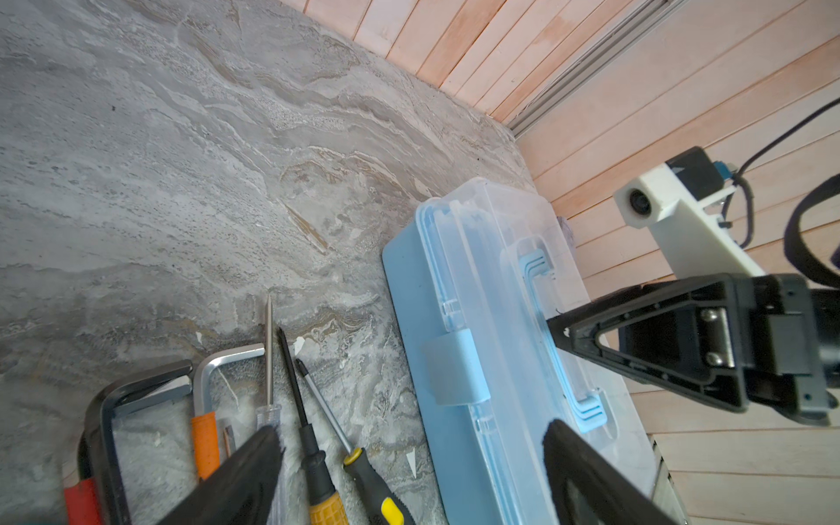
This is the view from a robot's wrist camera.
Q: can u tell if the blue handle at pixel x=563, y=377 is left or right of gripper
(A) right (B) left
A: (A)
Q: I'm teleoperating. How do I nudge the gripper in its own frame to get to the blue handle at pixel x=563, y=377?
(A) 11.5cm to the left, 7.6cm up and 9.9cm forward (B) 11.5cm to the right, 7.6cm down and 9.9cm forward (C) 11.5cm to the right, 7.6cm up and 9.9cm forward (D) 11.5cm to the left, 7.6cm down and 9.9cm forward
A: (B)
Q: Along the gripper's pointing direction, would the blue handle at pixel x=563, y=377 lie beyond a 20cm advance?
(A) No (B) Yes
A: (A)
